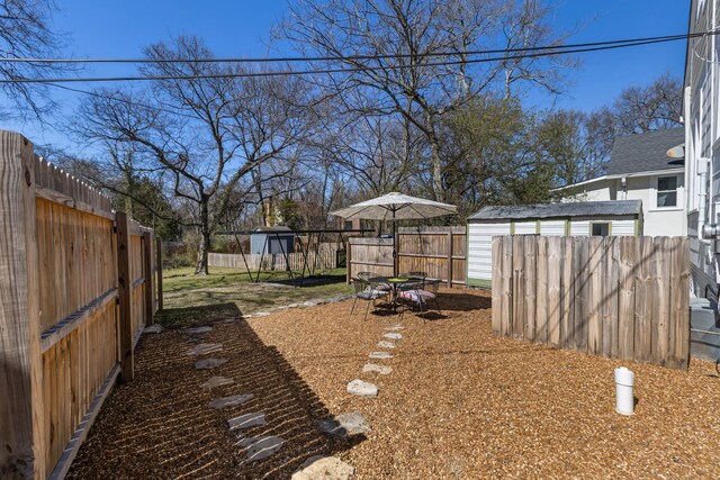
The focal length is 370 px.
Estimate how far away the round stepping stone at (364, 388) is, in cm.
344.7
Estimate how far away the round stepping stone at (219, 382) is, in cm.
368.6
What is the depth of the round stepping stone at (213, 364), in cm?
426.2
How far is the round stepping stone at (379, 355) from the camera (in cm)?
443.0
